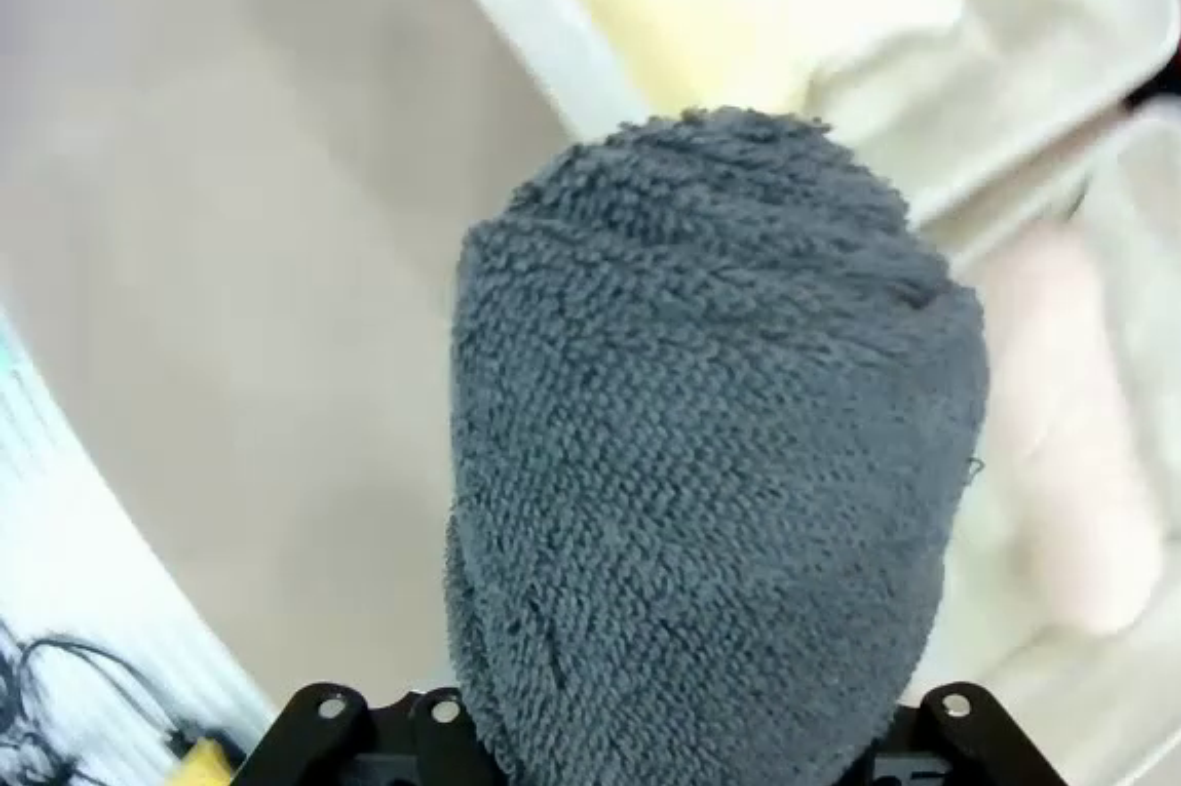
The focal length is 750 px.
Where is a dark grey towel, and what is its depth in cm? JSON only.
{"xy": [724, 370], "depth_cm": 7.3}
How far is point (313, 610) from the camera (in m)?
0.36
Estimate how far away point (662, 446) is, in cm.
7.4
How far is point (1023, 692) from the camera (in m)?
0.39
